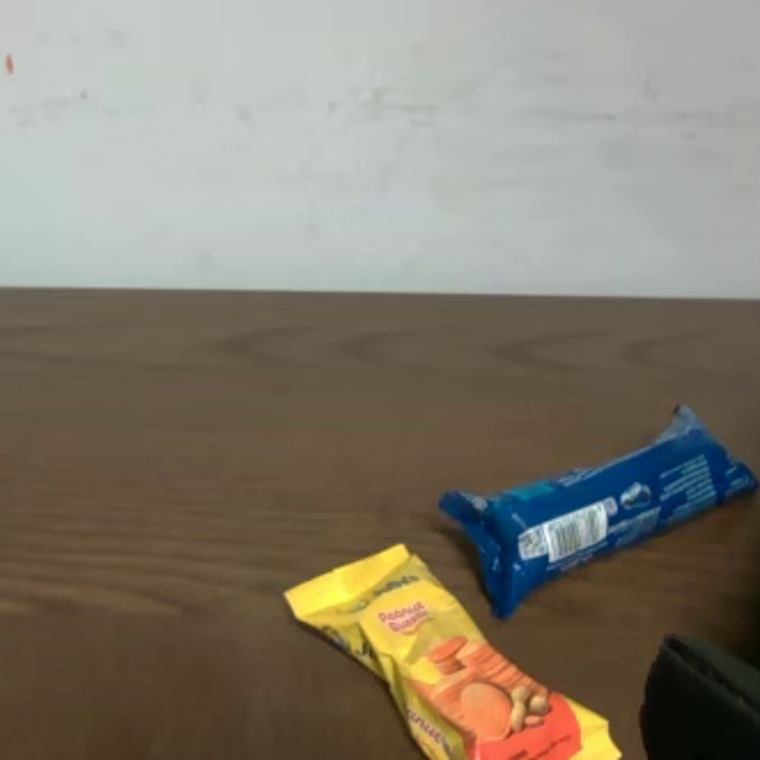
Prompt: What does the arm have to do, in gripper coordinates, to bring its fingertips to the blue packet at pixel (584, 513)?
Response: 124 mm right, 109 mm down, 197 mm forward

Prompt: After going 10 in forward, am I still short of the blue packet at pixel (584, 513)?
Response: no

